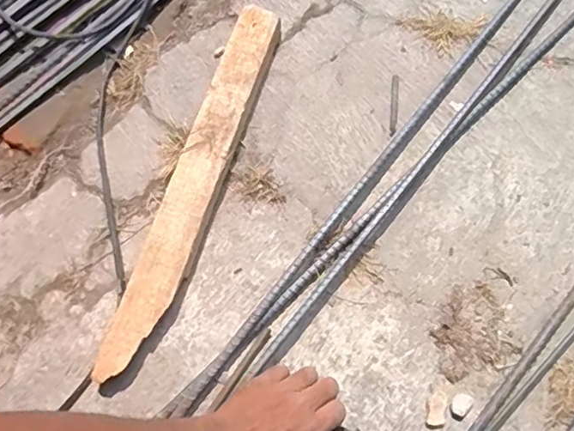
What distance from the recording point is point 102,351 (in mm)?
593

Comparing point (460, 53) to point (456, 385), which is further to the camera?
point (460, 53)

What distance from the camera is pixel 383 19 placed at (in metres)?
0.768

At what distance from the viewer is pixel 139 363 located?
0.609 metres

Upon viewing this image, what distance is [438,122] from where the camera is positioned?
699 mm

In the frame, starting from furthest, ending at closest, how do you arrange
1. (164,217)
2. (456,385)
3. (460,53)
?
(460,53) → (164,217) → (456,385)

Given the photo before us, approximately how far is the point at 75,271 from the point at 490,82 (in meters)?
0.569

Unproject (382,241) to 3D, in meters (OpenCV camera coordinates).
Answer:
(0.115, 0.032, 0.648)

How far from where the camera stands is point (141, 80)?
75.5cm

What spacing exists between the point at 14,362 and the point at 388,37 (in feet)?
2.051

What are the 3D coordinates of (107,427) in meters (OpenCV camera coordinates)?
(-0.130, 0.154, 0.402)

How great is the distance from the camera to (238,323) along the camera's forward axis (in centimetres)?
62.0

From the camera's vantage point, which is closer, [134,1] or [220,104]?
[220,104]

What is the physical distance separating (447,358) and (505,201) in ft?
0.685

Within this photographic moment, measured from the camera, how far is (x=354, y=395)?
58.2 centimetres

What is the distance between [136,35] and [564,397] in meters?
0.710

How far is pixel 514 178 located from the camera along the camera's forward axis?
0.665 metres

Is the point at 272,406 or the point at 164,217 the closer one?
the point at 272,406

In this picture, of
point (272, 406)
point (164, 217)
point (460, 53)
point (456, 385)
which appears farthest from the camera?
point (460, 53)

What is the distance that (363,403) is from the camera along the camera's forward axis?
0.578 m

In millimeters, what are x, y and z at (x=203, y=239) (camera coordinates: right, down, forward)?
(-99, 29, 654)

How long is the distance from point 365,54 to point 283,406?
48.3 cm

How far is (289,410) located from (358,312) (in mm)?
153
